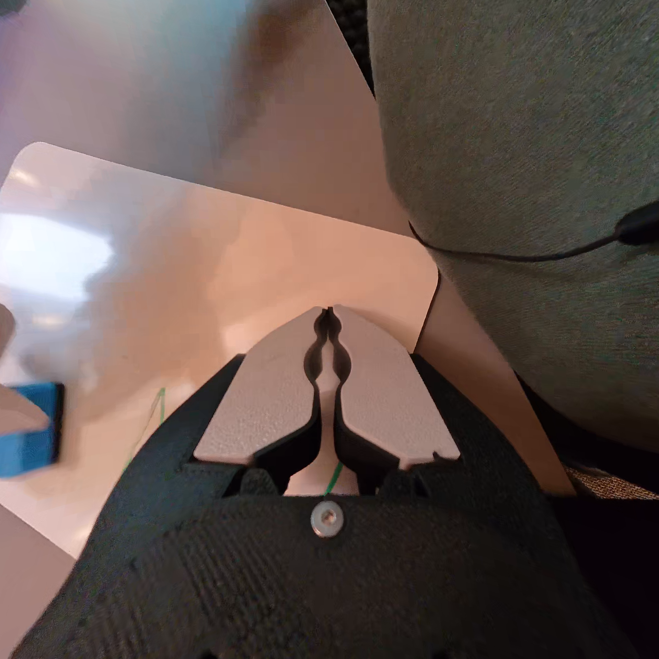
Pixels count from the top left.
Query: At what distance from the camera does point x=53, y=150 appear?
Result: 8.1 inches.
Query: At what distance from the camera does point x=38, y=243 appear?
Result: 7.7 inches.
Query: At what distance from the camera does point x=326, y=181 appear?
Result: 6.3 inches.
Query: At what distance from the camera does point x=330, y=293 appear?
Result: 5.9 inches.
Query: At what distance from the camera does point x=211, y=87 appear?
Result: 7.3 inches.
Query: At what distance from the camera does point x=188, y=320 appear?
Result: 6.5 inches.
